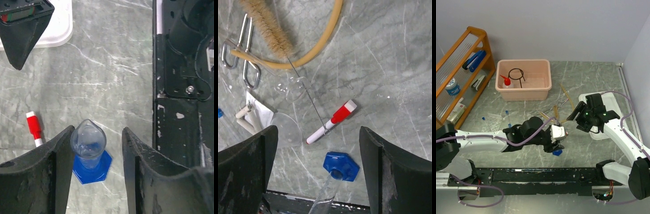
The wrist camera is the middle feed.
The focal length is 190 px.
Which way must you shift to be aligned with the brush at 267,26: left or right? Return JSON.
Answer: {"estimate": "left"}
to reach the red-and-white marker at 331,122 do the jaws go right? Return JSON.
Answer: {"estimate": true}
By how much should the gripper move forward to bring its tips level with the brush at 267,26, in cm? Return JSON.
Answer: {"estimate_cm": 12.1}
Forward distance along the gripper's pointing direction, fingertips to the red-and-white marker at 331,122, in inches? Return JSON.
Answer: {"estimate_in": 2.4}
